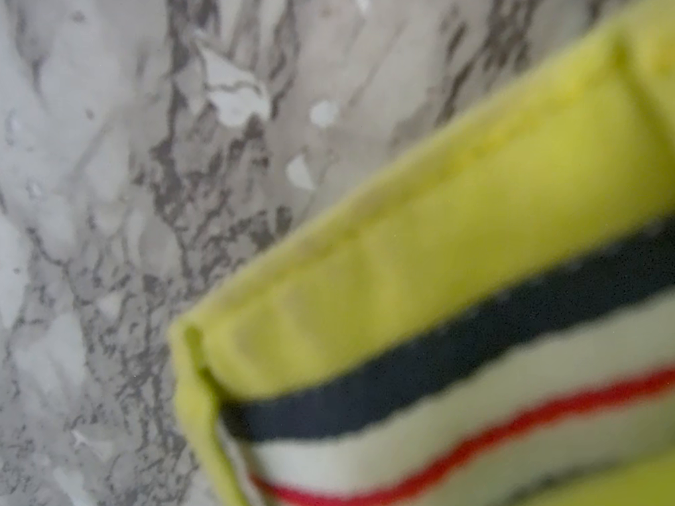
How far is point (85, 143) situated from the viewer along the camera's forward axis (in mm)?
72

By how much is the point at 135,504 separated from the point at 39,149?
0.071 metres

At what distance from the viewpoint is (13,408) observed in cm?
10.2

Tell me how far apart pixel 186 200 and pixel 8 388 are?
0.059 m

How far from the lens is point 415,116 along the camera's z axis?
0.187 feet

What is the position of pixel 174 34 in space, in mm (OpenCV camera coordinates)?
(-22, -28, 61)

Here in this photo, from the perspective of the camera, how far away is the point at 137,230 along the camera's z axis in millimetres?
77

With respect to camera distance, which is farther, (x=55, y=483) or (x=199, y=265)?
(x=55, y=483)

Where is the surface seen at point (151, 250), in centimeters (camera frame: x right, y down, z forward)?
(-3.0, -0.1, 7.8)

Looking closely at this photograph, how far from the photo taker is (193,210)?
0.072 m

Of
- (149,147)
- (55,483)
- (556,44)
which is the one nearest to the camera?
(556,44)

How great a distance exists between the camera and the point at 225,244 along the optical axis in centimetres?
7.3

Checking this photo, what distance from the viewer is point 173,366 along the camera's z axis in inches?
3.15

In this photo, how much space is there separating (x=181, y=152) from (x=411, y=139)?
0.113ft

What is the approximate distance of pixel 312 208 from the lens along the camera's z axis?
0.221 ft

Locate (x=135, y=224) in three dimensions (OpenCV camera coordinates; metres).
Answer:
(-0.032, -0.005, 0.077)

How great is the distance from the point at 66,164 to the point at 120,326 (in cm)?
2.8

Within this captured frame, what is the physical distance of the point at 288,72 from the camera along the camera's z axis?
58 mm

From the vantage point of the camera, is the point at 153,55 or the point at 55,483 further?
the point at 55,483

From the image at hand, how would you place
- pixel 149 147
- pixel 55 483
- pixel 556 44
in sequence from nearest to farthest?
pixel 556 44 < pixel 149 147 < pixel 55 483

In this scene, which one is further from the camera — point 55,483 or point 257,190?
point 55,483

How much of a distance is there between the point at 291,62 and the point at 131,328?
0.055 meters
